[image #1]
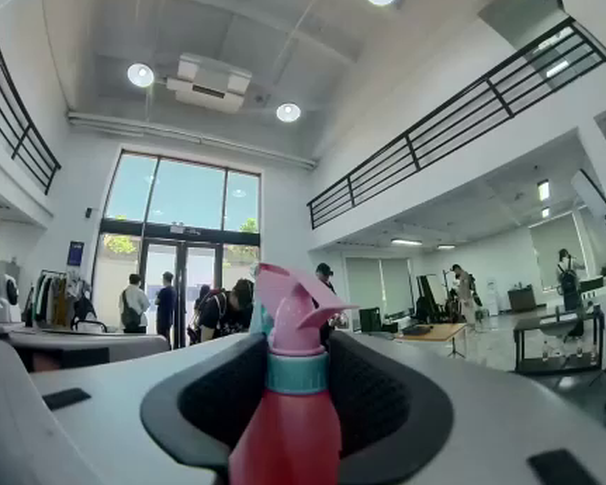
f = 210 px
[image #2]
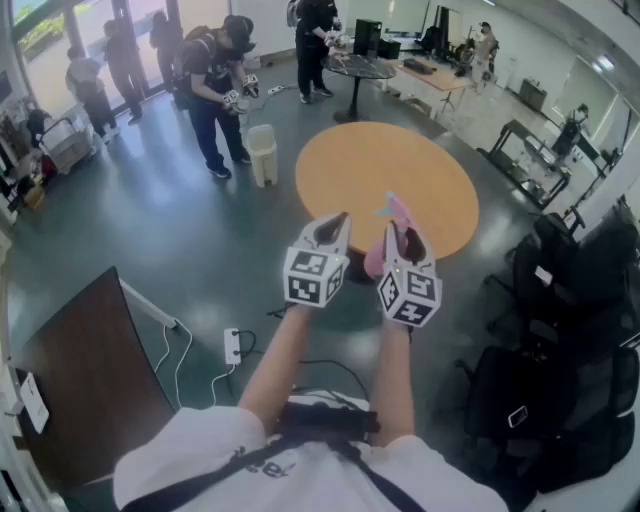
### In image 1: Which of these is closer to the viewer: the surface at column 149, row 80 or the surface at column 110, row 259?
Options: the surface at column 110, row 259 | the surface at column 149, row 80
the surface at column 149, row 80

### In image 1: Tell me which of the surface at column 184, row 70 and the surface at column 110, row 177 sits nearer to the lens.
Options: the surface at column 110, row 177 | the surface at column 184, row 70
the surface at column 184, row 70

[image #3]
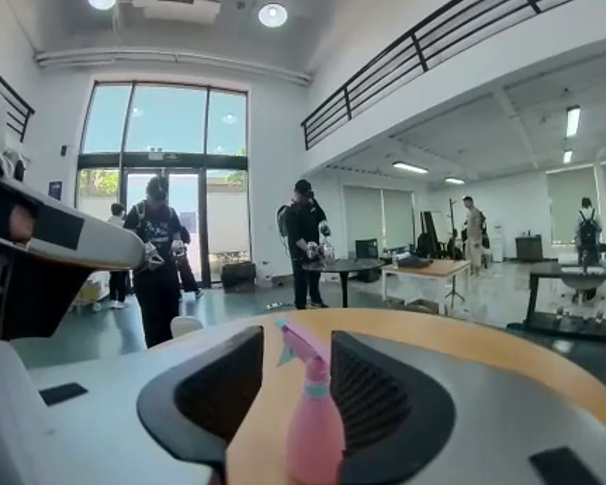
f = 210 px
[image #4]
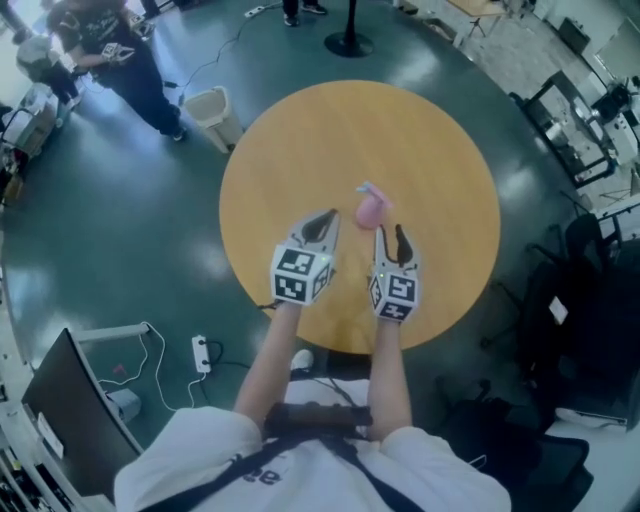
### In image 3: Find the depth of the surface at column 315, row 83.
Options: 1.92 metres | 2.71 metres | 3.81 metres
3.81 metres

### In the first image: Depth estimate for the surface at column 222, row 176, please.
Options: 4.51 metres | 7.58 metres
4.51 metres

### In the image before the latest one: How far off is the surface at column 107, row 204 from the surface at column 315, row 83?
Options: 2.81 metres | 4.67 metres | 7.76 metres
4.67 metres

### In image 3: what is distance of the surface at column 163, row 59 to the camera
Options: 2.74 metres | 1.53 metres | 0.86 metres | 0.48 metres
2.74 metres

